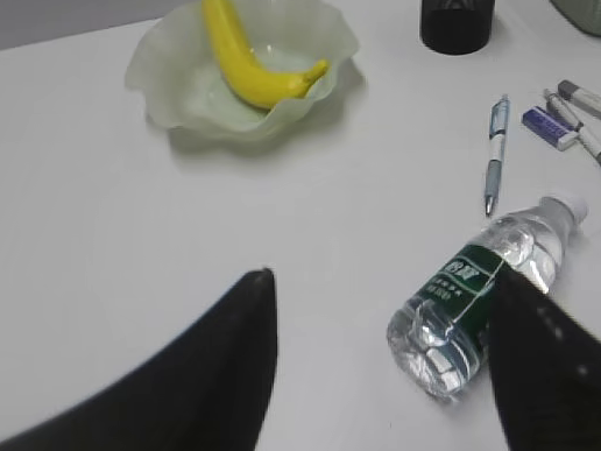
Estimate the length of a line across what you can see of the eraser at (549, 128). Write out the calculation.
Actual size: about 5.1 cm
Edges: (525, 111), (571, 144)
Apparent size = sqrt((571 - 525)^2 + (144 - 111)^2) = 57 px
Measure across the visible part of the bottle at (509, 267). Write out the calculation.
Actual size: about 17.5 cm
Edges: (406, 372), (580, 197)
Apparent size = sqrt((580 - 406)^2 + (372 - 197)^2) = 247 px
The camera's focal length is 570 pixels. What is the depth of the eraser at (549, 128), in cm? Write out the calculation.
Distance = focal length * actual size / apparent size = 570 * 5.1 / 57 = 51.0 cm
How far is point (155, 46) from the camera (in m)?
0.560
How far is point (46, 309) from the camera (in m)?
0.420
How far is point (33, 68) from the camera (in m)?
0.622
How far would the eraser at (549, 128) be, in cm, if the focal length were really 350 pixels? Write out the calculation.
Distance = focal length * actual size / apparent size = 350 * 5.1 / 57 = 31.3 cm
